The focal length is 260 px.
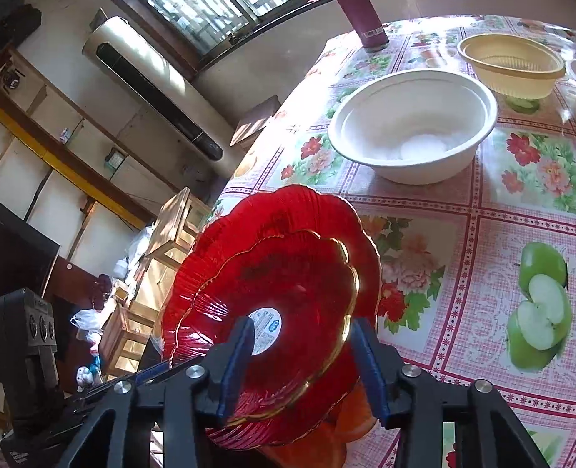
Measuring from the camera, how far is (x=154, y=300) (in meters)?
1.528

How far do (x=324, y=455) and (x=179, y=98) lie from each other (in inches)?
76.70

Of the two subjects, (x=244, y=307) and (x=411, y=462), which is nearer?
(x=411, y=462)

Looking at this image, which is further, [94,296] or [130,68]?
[94,296]

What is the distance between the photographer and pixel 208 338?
208 mm

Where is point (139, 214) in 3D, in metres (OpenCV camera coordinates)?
(-1.162, -0.171, 1.769)

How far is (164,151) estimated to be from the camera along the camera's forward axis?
1.837 metres

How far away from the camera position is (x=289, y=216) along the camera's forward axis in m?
0.201

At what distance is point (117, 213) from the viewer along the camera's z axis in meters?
1.645

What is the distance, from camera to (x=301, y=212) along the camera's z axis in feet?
0.633

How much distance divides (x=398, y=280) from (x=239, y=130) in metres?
1.377

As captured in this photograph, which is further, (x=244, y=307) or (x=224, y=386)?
(x=244, y=307)

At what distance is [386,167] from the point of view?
0.162 meters

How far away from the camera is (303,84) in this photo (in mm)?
443

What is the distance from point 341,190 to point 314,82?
30.5cm

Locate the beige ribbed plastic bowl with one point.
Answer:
(511,66)

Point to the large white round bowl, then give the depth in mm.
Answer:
[412,123], 231 mm

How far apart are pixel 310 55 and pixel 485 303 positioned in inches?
62.36

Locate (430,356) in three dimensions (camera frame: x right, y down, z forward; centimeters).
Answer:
(8.7, 7.3, 12.6)
